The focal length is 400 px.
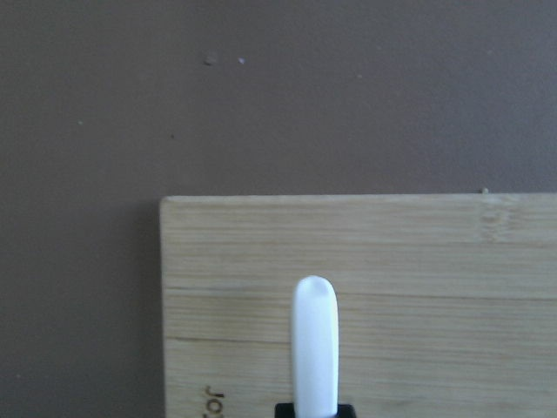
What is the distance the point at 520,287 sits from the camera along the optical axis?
156 millimetres

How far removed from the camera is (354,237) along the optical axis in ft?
0.538

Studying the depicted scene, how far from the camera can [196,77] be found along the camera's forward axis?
0.688ft

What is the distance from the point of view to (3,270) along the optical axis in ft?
0.758

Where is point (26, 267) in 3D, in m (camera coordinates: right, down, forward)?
(-0.144, 0.034, 0.229)

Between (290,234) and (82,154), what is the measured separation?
13.2 cm

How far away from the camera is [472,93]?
0.189 metres

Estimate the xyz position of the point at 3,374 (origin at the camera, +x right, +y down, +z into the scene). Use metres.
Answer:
(-0.162, 0.098, 0.234)

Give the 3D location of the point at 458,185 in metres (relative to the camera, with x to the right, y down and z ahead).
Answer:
(0.085, -0.011, 0.192)

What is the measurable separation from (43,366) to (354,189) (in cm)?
20.3

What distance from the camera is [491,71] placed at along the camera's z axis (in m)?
0.188

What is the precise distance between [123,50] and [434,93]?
0.532 ft

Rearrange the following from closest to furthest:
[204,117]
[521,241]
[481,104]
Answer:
1. [521,241]
2. [481,104]
3. [204,117]

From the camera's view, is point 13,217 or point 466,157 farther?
point 13,217

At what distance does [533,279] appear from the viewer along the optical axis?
15.5cm

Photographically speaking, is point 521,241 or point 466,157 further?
point 466,157

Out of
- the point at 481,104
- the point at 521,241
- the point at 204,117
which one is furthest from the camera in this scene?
the point at 204,117

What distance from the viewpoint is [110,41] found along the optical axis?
0.216 meters

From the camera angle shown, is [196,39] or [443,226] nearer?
[443,226]

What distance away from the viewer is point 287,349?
169 mm

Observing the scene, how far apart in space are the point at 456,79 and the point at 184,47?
13.7 cm

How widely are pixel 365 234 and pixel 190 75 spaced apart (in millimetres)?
123

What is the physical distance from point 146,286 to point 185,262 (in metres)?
0.059
